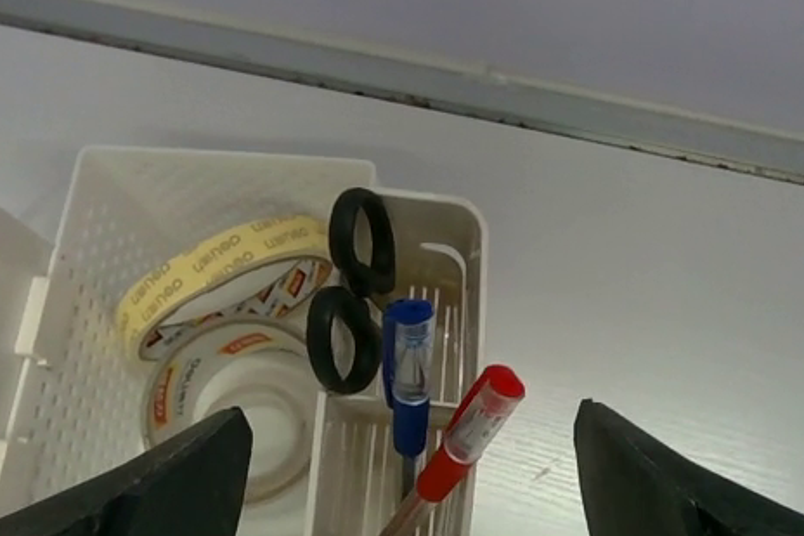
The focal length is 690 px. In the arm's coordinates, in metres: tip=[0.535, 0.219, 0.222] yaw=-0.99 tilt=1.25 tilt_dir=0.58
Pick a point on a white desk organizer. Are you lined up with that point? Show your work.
White desk organizer: pixel (33, 396)
Going straight down, the gripper lands at: (421, 465)
Error right in the picture ≈ -0.138 m
Error up in the picture ≈ 0.032 m
Picture right, in the arm's axes = (cos(yaw), sin(yaw)) = (cos(-0.99), sin(-0.99)) = (0.549, -0.836)
Picture up, in the arm's axes = (-sin(yaw), cos(yaw)) = (0.836, 0.549)
Move = error right * picture right + error up * picture up = -0.138 * (0.549, -0.836) + 0.032 * (0.836, 0.549) = (-0.049, 0.133) m
New position = tip + move = (0.535, 0.219) + (-0.049, 0.133) = (0.486, 0.352) m
Length of the move = sqrt((-0.049)^2 + 0.133^2) = 0.142 m
Lined up (within 0.02 m)? 0.142 >= 0.02, so no
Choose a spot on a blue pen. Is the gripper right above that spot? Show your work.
Blue pen: pixel (409, 318)
Going straight down, the gripper lands at: (421, 465)
Error right in the picture ≈ -0.001 m
Error up in the picture ≈ 0.028 m
Picture right, in the arm's axes = (cos(yaw), sin(yaw)) = (cos(-0.99), sin(-0.99)) = (0.549, -0.836)
Picture up, in the arm's axes = (-sin(yaw), cos(yaw)) = (0.836, 0.549)
Move = error right * picture right + error up * picture up = -0.001 * (0.549, -0.836) + 0.028 * (0.836, 0.549) = (0.023, 0.016) m
New position = tip + move = (0.535, 0.219) + (0.023, 0.016) = (0.558, 0.235) m
Length of the move = sqrt(0.023^2 + 0.016^2) = 0.028 m
Lined up (within 0.02 m)? 0.028 >= 0.02, so no
